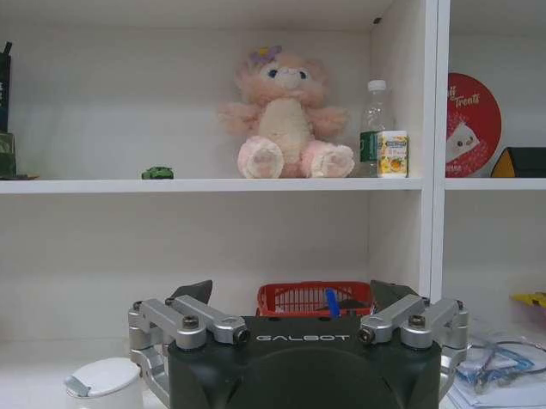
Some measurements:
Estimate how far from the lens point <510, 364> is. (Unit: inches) 22.3 in.
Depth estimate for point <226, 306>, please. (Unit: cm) 76.5 cm.
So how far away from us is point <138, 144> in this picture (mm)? 732 mm.
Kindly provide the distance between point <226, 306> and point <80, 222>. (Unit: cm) 36.9 cm.
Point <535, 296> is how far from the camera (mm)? 761 mm.
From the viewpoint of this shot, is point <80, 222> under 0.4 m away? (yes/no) No.
